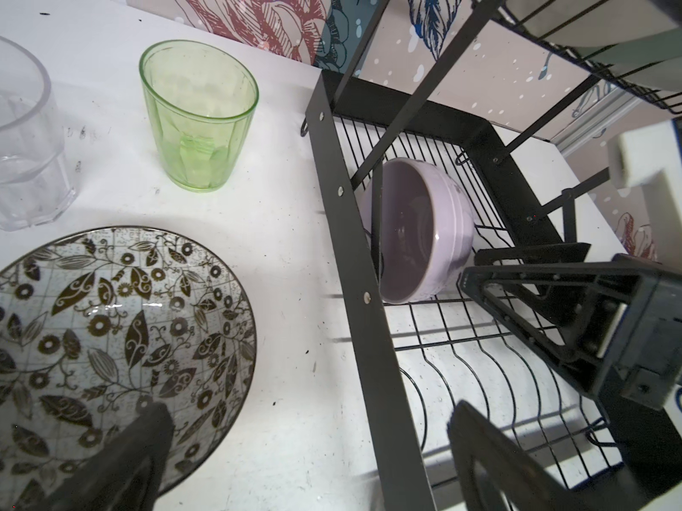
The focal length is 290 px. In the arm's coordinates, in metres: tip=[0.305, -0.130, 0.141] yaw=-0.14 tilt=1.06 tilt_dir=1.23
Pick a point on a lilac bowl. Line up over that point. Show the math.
Lilac bowl: pixel (434, 219)
Going straight down, the gripper lands at: (238, 431)
Offset right in the picture ≈ 0.097 m
Offset up in the picture ≈ 0.112 m
Picture right, in the arm's axes = (cos(yaw), sin(yaw)) = (cos(-0.14), sin(-0.14)) = (0.990, -0.140)
Picture up, in the arm's axes = (-sin(yaw), cos(yaw)) = (0.140, 0.990)
Move = offset right · picture right + offset up · picture up = 0.097 · (0.990, -0.140) + 0.112 · (0.140, 0.990) = (0.112, 0.097) m
Goal = tip + move = (0.305, -0.130) + (0.112, 0.097) = (0.417, -0.033) m
Length of the move = √(0.112² + 0.097²) = 0.148 m
Lined up to begin with (within 0.02 m)? 0.148 ≥ 0.02, so no
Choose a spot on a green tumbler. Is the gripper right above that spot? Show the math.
Green tumbler: pixel (200, 88)
Going straight down, the gripper lands at: (238, 431)
Offset right in the picture ≈ -0.074 m
Offset up in the picture ≈ 0.243 m
Picture right, in the arm's axes = (cos(yaw), sin(yaw)) = (cos(-0.14), sin(-0.14)) = (0.990, -0.140)
Picture up, in the arm's axes = (-sin(yaw), cos(yaw)) = (0.140, 0.990)
Move = offset right · picture right + offset up · picture up = -0.074 · (0.990, -0.140) + 0.243 · (0.140, 0.990) = (-0.039, 0.251) m
Goal = tip + move = (0.305, -0.130) + (-0.039, 0.251) = (0.266, 0.121) m
Length of the move = √((-0.039)² + 0.251²) = 0.254 m
Lined up (within 0.02 m)? 0.254 ≥ 0.02, so no
